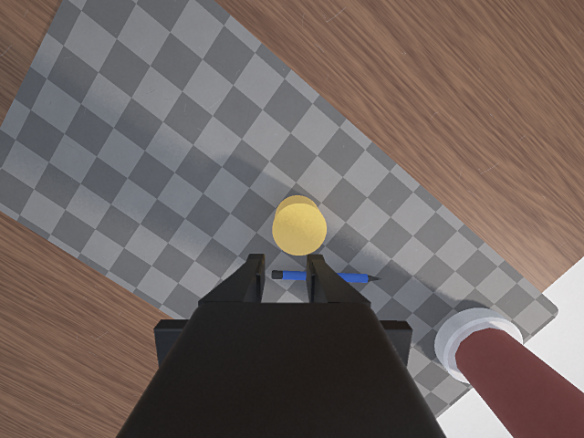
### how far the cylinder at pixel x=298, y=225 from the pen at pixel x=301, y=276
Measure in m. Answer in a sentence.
That's roughly 0.077 m.

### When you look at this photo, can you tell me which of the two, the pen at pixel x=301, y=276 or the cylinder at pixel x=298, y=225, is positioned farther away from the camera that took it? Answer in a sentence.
My answer is the pen.

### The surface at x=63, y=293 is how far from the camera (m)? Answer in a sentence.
The depth is 0.266 m.

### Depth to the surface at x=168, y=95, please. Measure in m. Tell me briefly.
Roughly 0.218 m from the viewpoint.

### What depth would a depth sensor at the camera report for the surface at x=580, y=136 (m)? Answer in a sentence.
Its depth is about 0.235 m.

